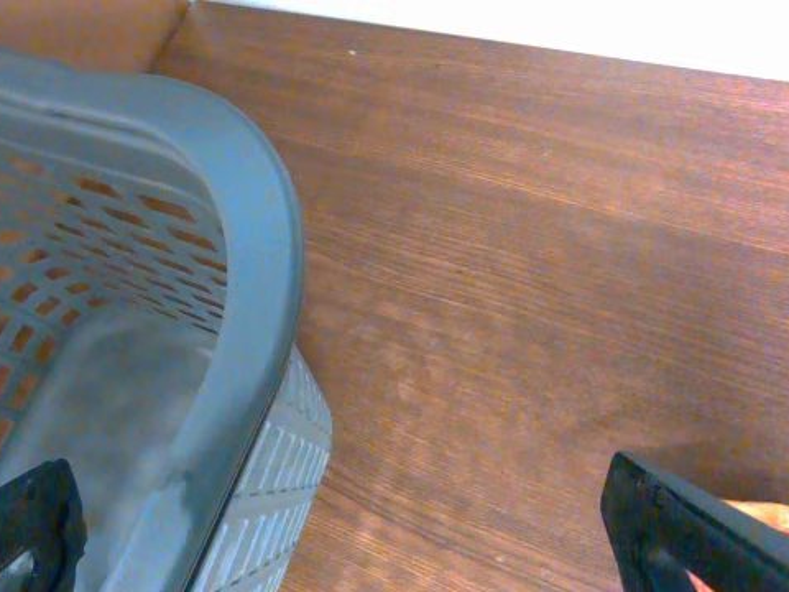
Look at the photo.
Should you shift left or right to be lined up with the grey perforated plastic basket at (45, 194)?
Left
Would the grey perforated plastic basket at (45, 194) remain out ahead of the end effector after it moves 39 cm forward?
No
